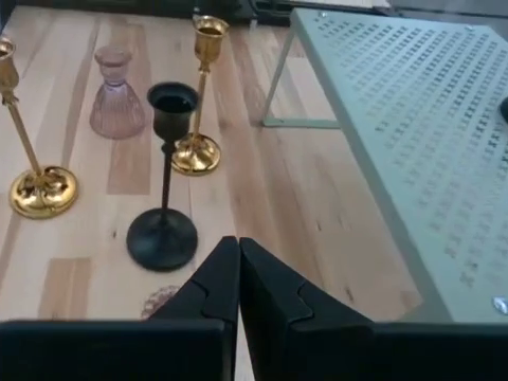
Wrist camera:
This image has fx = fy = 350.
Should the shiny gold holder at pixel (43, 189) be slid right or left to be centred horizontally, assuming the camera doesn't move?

Right.

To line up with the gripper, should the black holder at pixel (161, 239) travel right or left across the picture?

Right.

